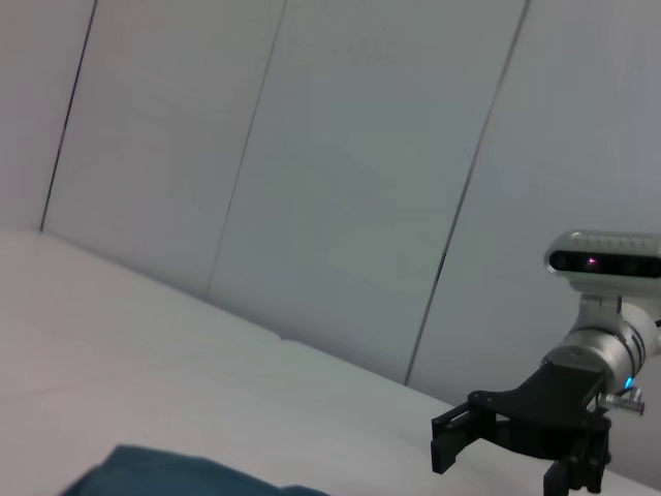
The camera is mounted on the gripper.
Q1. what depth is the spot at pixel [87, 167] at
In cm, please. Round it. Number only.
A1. 122

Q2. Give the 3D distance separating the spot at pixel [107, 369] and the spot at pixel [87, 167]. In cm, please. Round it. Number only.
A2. 65

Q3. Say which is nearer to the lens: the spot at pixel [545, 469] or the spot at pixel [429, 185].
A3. spot at pixel [545, 469]

